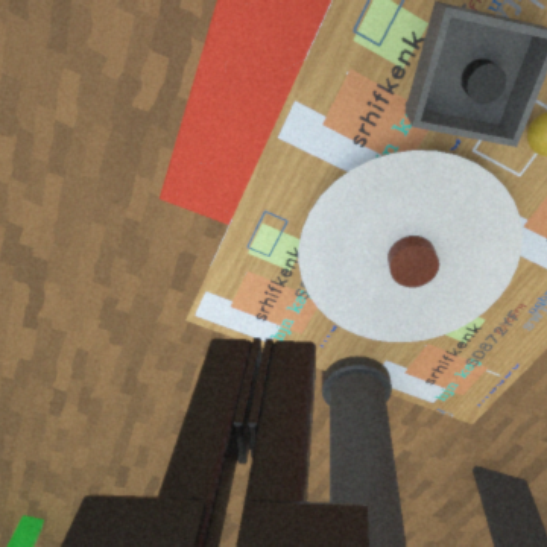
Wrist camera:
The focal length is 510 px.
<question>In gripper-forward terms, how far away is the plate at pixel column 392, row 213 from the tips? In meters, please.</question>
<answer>~0.378 m.</answer>
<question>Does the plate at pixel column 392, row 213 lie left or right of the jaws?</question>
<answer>Right.</answer>
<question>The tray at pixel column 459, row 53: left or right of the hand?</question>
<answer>Right.</answer>
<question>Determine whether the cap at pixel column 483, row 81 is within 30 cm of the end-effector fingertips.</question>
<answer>Nope.</answer>
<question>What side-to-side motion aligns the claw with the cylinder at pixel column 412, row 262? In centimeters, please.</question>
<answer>9.3 cm right.</answer>
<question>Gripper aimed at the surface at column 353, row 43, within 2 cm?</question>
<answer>Nope.</answer>
